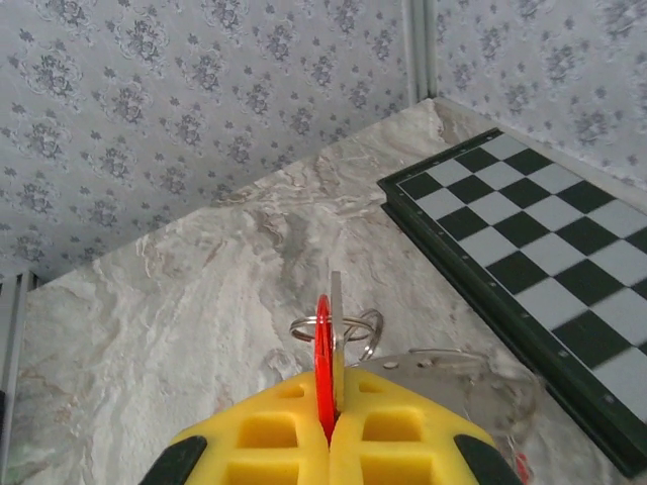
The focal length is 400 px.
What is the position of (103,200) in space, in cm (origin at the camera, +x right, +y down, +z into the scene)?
(-33.2, -6.4, 58.9)

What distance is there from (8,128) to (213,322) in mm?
356

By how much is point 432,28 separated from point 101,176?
570 mm

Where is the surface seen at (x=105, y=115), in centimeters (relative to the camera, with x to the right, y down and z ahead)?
(-29.6, -17.2, 52.8)

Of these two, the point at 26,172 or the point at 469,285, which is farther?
the point at 26,172

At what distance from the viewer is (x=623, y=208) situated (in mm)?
381

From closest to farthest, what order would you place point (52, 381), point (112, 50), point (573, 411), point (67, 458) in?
point (573, 411)
point (67, 458)
point (52, 381)
point (112, 50)

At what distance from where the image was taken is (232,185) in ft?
2.22

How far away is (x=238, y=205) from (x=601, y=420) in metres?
0.49

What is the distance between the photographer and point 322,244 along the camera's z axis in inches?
19.61

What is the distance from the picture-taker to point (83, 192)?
56.9cm

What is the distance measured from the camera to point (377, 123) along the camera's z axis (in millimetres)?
668

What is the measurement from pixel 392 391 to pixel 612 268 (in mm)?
352

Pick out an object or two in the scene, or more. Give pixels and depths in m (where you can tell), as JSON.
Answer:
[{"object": "keyring", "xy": [363, 326]}, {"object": "red-headed key", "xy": [324, 349], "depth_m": 0.067}]

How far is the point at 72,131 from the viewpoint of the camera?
1.707 ft

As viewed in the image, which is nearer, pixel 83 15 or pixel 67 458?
pixel 67 458

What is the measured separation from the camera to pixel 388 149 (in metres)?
0.61

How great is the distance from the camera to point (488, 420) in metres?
0.32
